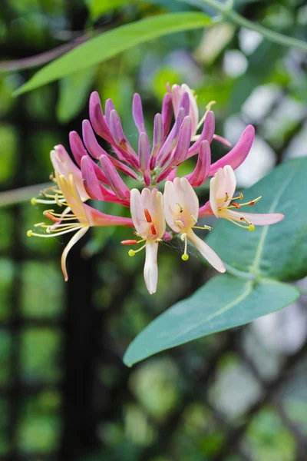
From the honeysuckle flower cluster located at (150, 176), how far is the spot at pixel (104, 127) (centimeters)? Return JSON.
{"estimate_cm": 2}

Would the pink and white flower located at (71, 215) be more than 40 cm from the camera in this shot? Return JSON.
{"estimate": false}

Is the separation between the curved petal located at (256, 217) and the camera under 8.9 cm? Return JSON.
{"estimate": false}

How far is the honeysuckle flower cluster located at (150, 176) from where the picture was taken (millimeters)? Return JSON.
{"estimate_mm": 194}

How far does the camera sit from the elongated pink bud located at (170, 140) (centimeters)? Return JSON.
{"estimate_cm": 19}

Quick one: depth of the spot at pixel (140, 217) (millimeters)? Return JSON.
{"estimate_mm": 181}

